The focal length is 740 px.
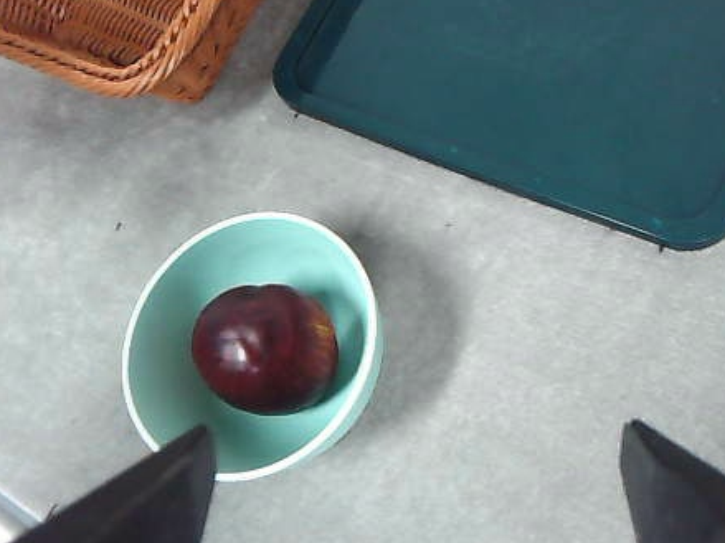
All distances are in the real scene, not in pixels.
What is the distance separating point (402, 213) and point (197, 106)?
0.509 ft

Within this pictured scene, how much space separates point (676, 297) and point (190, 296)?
229 mm

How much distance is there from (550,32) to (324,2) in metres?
0.138

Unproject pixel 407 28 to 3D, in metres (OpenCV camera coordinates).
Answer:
(0.025, -0.137, 0.420)

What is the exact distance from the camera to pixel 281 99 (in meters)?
0.437

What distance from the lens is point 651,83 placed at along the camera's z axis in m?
0.358

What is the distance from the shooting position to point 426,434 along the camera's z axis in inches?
13.47

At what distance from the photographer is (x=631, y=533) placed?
29.9 centimetres

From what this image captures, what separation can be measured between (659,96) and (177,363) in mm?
267

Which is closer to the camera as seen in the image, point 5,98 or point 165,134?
point 165,134

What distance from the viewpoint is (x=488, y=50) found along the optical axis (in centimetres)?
39.7

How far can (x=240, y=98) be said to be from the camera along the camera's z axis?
1.468 feet

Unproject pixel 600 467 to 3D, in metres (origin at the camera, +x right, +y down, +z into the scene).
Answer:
(0.101, 0.084, 0.311)

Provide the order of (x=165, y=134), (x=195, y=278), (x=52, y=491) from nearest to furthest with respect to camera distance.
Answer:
(x=195, y=278), (x=52, y=491), (x=165, y=134)

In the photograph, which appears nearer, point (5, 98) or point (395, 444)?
point (395, 444)

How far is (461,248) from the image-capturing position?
1.207 feet

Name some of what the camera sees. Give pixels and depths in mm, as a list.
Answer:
- plum (265,347): 321 mm

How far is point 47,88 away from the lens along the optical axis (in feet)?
1.654
